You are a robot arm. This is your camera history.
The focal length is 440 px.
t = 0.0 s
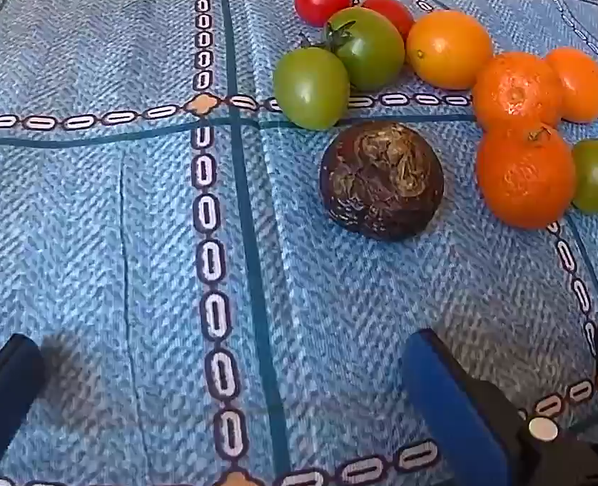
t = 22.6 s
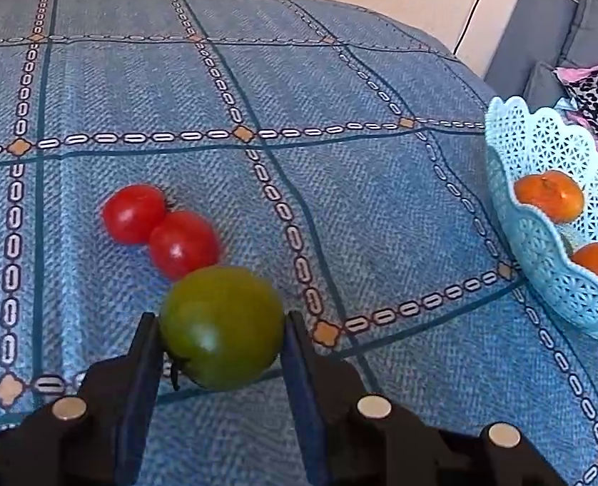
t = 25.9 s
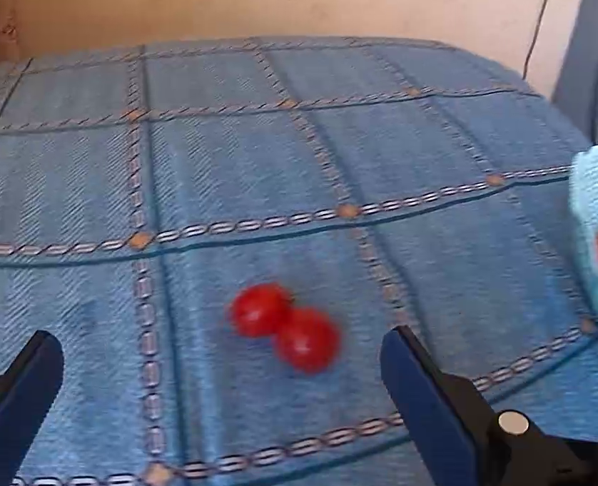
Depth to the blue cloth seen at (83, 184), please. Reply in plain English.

From where the picture was taken, the blue cloth seen at (83, 184) is about 254 mm away.

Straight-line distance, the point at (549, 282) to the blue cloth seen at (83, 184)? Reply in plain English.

The distance from the point at (549, 282) to the blue cloth seen at (83, 184) is 309 mm.

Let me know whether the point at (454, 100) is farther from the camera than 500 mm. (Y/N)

N

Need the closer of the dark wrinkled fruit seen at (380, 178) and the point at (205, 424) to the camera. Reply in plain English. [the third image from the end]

For the dark wrinkled fruit seen at (380, 178) versus the point at (205, 424), closer to the camera is the point at (205, 424).

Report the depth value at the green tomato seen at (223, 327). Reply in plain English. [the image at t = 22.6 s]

Relative to the camera, the green tomato seen at (223, 327) sits at a depth of 107 mm.

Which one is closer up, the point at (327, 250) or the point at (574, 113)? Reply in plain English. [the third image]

In the depth comparison of the point at (327, 250) and the point at (574, 113), the closer one is the point at (327, 250).

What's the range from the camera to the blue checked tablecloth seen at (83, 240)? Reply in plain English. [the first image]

From the lens, the blue checked tablecloth seen at (83, 240) is about 122 mm away.

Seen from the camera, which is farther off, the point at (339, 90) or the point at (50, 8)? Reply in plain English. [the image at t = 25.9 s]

In terms of distance to the camera, between the point at (339, 90) and the point at (50, 8) the larger belongs to the point at (50, 8).

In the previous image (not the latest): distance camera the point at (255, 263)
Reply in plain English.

From where the picture was taken, the point at (255, 263) is about 192 mm away.

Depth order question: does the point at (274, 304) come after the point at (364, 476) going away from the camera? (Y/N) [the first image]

Y

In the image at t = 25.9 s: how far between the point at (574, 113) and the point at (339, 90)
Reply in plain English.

The segment joining the point at (574, 113) and the point at (339, 90) has a length of 1359 mm.

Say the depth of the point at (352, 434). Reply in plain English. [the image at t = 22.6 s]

The distance between the camera and the point at (352, 434) comes out to 79 mm.

